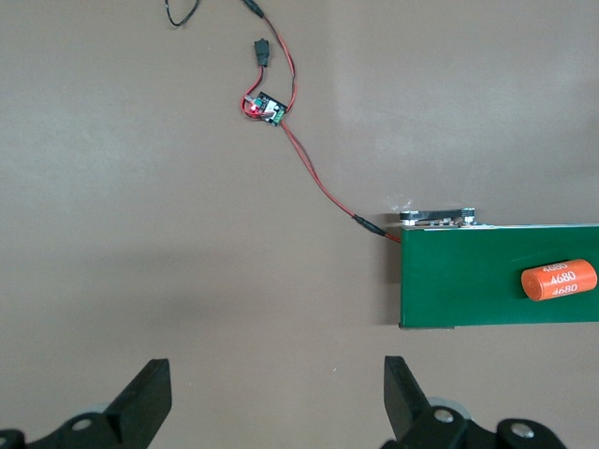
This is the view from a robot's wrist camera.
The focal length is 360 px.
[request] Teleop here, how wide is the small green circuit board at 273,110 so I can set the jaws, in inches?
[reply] 2.0 in
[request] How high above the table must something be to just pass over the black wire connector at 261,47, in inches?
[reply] 0.6 in
